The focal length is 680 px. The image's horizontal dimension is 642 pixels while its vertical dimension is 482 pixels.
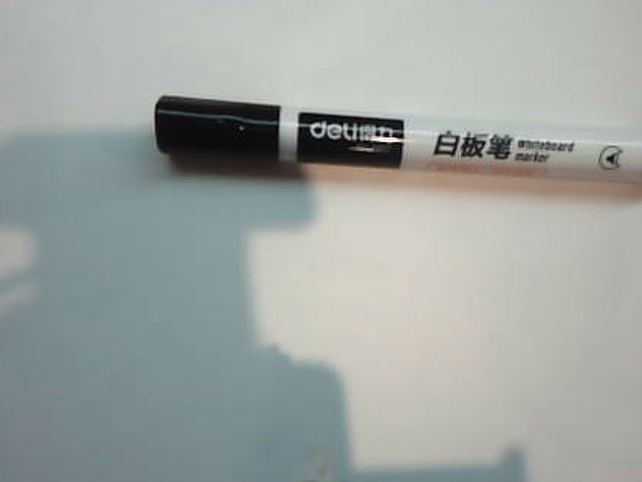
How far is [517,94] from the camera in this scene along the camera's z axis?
194 mm

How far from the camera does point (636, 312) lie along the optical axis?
19.4 cm

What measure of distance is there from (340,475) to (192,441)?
1.63 inches

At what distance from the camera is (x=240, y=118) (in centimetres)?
17.8

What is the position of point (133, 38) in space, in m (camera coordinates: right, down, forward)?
(-0.050, -0.054, 0.191)

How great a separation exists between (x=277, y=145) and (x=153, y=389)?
7.3 cm

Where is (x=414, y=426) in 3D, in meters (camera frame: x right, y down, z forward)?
(0.026, 0.052, 0.192)

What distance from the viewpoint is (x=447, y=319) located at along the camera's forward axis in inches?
7.58

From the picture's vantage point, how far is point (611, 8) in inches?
7.69

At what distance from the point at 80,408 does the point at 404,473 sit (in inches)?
3.50

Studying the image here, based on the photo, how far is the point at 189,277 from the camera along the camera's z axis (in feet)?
0.626

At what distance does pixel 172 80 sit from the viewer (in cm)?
19.1

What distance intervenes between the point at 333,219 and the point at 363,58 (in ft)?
0.152

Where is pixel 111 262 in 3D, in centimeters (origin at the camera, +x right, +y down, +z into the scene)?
(-5.6, 0.6, 19.0)

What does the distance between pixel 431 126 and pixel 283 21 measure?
0.051 meters

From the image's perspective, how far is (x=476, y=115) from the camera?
0.635 feet

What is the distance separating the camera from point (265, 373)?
0.191 meters

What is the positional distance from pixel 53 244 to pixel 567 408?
14.9cm
